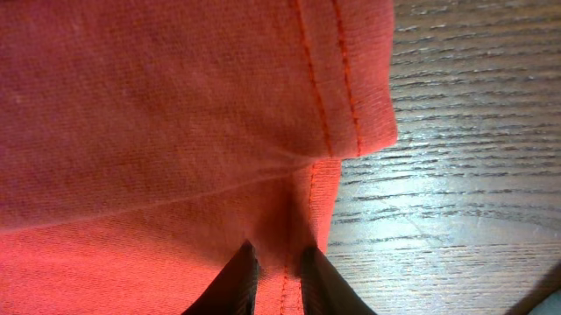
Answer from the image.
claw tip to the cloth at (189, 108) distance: 2 inches
